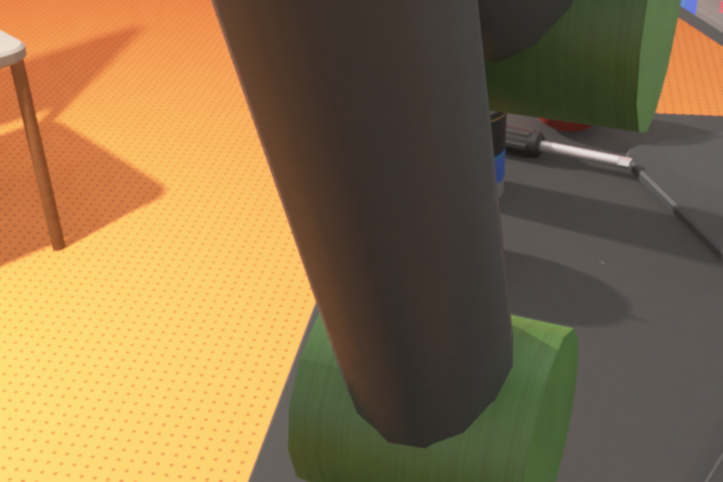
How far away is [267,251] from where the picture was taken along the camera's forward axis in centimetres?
219.7

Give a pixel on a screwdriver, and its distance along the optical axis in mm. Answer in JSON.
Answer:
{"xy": [538, 144], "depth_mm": 877}

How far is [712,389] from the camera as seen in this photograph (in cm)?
62.9

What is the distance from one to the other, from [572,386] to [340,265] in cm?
18.7

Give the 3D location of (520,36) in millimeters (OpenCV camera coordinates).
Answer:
(52, -67, 340)

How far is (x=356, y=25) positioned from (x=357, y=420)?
21.3 centimetres

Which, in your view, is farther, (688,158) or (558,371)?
(688,158)

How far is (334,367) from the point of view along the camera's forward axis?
43.2 cm

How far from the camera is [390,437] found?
0.418 m

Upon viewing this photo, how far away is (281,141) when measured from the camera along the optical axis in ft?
0.973

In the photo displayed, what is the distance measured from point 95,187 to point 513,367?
2176mm

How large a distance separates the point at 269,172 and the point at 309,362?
2.080 m

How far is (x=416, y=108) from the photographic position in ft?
0.918

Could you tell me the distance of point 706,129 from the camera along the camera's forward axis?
0.926 meters

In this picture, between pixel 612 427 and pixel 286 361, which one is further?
pixel 286 361

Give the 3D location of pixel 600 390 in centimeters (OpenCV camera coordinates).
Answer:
(14.6, 9.1, 63.3)

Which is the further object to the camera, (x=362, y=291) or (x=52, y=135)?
(x=52, y=135)

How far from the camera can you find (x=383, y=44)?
0.852 feet
